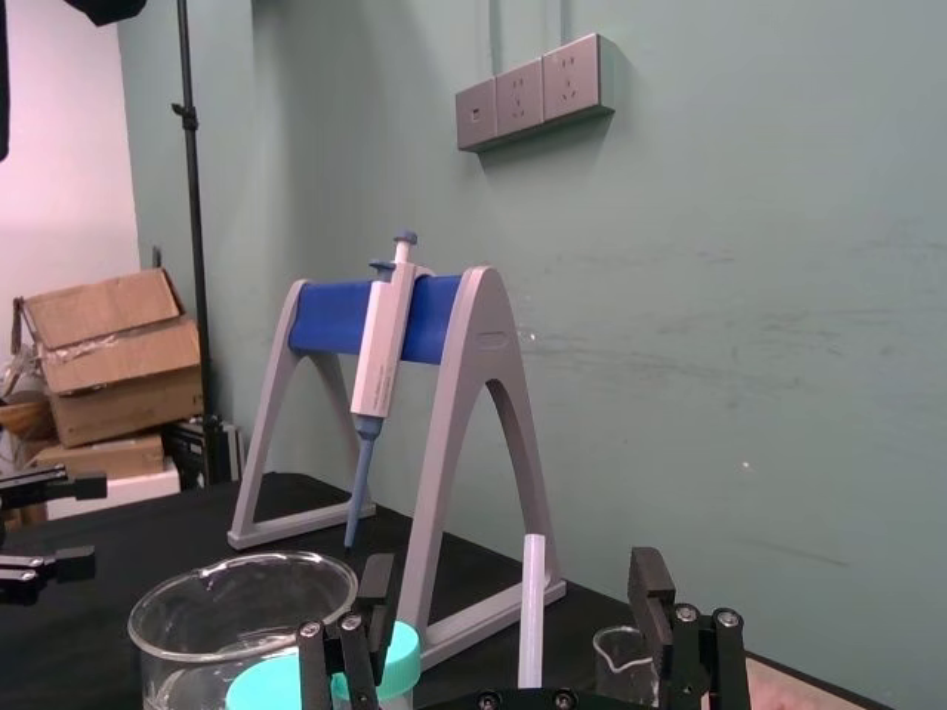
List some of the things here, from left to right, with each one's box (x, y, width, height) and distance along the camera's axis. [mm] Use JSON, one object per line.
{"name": "cardboard box", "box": [21, 269, 182, 178], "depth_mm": 1704}
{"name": "cardboard box", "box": [31, 435, 133, 44], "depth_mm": 1700}
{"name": "clear glass beaker", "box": [127, 552, 231, 158], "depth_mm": 276}
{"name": "pipette stand", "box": [228, 266, 337, 403], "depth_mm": 404}
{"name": "pipette", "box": [345, 232, 83, 318], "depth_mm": 443}
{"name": "wall power outlet", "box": [496, 59, 47, 77], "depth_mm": 811}
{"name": "wall power outlet", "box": [543, 34, 74, 87], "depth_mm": 735}
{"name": "small glass beaker", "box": [593, 626, 65, 81], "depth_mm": 325}

